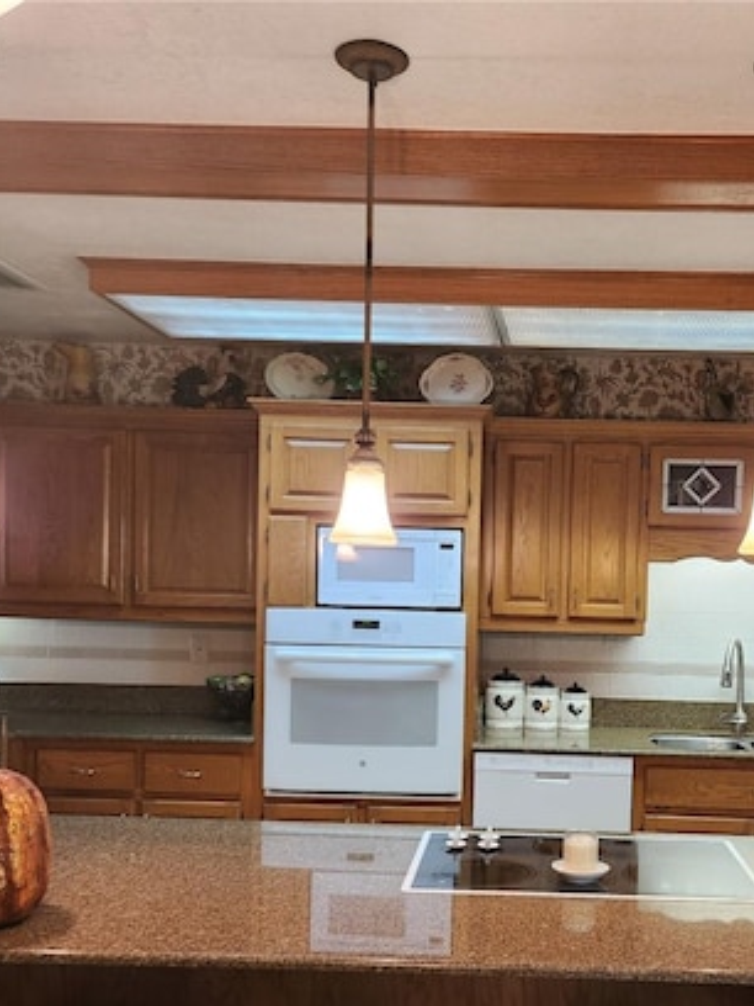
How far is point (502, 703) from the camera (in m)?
4.11
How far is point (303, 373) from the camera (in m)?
3.98
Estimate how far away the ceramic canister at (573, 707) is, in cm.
416.8
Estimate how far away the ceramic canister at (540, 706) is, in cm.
412.1
